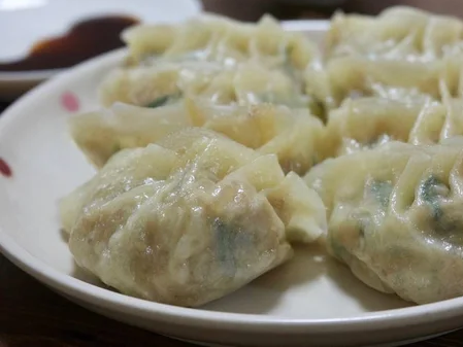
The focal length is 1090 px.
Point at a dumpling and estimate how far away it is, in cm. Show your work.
Position in the image: (189, 217)
Endpoints: (65, 230), (323, 207)
Apparent size = √((323 − 65)² + (230 − 207)²) = 259 px
Physical size ≈ 7.2 cm
Distance from the camera = focal length × physical size / apparent size = 1090 × 7.2 / 259 = 30.3 cm
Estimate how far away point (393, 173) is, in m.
0.33
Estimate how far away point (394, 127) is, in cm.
35.8
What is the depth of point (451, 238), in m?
0.30
